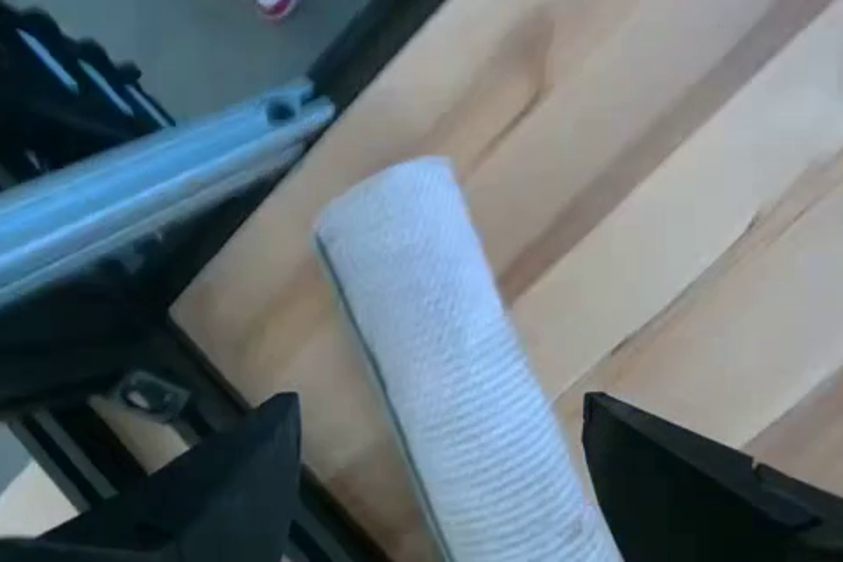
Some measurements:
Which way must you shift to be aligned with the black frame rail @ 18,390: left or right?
I'd say left.
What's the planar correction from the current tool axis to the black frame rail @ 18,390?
The gripper should go 11.9 cm to the left and 2.0 cm down.
